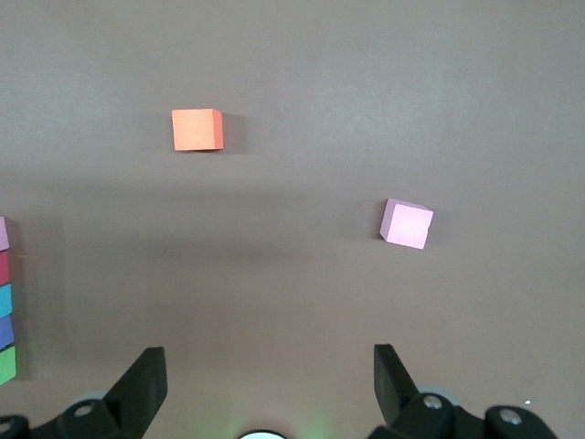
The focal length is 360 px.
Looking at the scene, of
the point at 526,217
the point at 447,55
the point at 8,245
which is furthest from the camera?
the point at 8,245

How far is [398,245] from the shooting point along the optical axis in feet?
2.011

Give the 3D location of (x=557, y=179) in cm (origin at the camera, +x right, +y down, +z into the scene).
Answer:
(43.2, -6.8, 57.7)

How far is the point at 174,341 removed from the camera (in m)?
0.671

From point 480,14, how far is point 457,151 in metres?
0.206

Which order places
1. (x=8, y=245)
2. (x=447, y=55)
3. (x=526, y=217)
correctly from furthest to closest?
1. (x=8, y=245)
2. (x=526, y=217)
3. (x=447, y=55)

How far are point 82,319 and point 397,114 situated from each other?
682 millimetres

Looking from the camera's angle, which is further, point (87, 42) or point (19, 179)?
point (19, 179)

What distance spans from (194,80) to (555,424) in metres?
0.910

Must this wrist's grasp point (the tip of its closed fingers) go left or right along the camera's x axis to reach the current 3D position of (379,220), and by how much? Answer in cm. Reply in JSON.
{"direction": "right", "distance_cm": 15.6}

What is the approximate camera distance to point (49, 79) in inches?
22.84

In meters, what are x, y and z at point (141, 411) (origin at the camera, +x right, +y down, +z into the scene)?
(-0.055, 0.068, 0.125)

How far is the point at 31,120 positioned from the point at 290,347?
1.977ft

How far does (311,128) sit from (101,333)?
55.1 cm

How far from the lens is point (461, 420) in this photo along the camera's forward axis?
10.1 cm

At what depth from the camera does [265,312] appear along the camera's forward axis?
649 millimetres

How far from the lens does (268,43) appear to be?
1.820 feet

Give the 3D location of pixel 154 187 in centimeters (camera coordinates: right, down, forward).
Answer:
(-24.2, -5.9, 61.0)

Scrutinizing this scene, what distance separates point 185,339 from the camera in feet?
2.194

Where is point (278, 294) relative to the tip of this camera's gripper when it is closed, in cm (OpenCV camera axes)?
(-1.9, 7.4, 47.8)

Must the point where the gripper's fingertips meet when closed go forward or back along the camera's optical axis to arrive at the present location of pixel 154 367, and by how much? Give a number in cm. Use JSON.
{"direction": "back", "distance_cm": 2.5}

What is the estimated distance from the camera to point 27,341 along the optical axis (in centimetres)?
68.5

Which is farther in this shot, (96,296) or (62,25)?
(96,296)

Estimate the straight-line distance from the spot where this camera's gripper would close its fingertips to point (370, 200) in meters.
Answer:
0.466

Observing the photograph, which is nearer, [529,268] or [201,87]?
[201,87]

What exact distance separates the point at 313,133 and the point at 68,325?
1.926 feet

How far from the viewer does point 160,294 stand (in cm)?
65.2
